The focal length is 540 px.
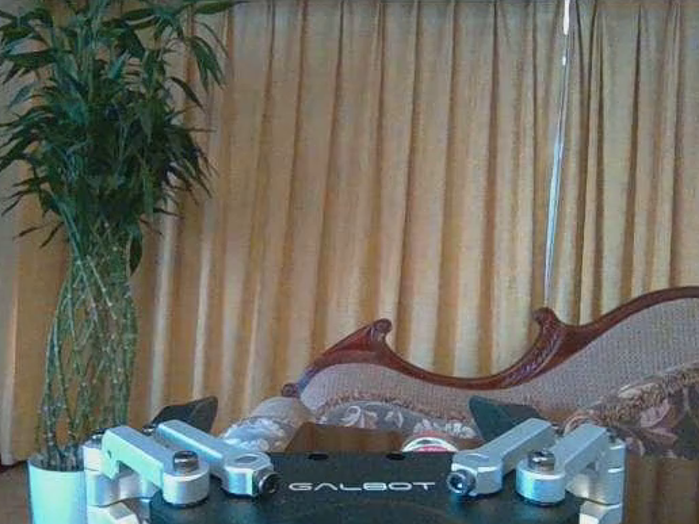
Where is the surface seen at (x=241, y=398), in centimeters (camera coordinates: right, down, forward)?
(-50.8, 64.4, 245.8)

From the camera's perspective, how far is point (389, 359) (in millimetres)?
1889

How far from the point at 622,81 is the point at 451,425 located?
5.833 feet

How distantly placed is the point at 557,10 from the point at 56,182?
2213mm

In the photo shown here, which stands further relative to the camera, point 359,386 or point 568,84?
point 568,84

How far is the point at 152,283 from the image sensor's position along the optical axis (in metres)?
2.48

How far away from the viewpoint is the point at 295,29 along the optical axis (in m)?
2.53

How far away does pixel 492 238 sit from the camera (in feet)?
7.93

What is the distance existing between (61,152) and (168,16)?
622 millimetres

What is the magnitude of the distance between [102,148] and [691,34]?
2.50 m

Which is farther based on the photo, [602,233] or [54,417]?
[602,233]

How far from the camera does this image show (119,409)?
181.6 centimetres

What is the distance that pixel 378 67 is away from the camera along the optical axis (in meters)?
2.50

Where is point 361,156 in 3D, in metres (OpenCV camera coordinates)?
(0.049, -0.483, 2.474)

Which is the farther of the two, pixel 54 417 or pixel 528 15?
pixel 528 15

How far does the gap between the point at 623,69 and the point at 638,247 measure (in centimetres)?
79.0

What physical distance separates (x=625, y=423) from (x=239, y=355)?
1.60m

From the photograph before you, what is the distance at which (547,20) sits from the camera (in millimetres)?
2459

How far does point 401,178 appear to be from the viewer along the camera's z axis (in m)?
2.45

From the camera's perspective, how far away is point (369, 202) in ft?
8.04

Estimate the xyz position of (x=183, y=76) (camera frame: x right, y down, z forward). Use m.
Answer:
(-0.793, -0.884, 2.524)
